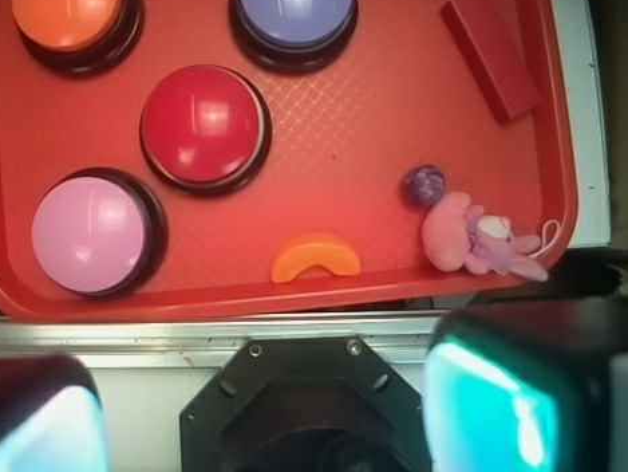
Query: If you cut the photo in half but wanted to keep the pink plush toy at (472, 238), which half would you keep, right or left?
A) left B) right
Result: B) right
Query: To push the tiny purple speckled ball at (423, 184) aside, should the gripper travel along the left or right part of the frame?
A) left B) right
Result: B) right
